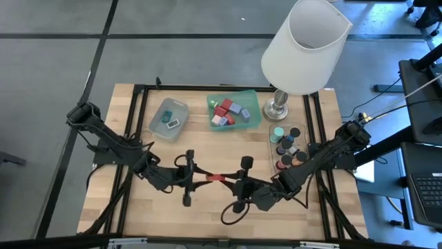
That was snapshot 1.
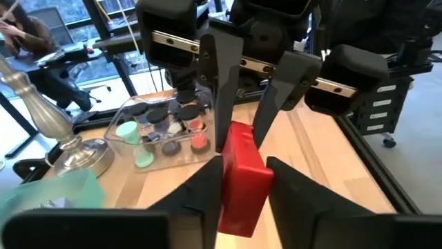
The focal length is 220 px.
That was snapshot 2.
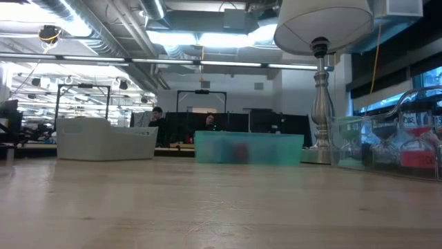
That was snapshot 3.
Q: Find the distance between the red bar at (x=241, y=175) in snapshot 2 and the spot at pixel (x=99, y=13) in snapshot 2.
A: 118.1 cm
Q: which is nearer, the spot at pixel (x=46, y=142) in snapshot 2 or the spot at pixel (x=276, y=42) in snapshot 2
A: The spot at pixel (x=276, y=42) in snapshot 2
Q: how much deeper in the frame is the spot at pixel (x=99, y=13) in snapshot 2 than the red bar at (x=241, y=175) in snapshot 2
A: 89.8 cm
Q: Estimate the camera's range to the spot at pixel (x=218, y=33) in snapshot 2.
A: 15.2 cm
